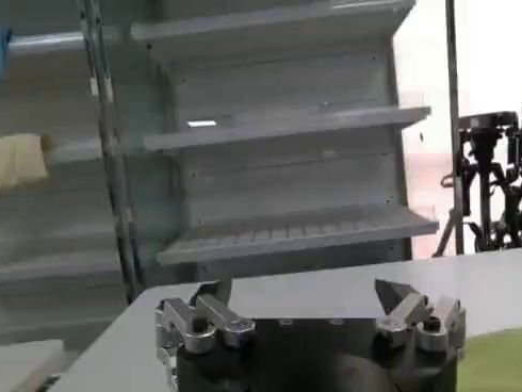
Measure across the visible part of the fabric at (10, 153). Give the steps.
Real size ≈ 15.1 cm
Edges: (7, 137), (16, 185)
Size in pixels = √((16 − 7)² + (185 − 137)²) = 49 px
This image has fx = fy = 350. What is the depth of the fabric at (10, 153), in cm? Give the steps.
Depth = focal length × real size / size in pixels = 350 × 15.1 / 49 = 107.9 cm
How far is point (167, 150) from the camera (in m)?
1.356
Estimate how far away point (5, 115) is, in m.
1.443
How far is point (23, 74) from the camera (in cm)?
126.5
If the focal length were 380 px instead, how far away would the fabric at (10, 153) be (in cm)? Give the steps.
Depth = focal length × real size / size in pixels = 380 × 15.1 / 49 = 117.1 cm
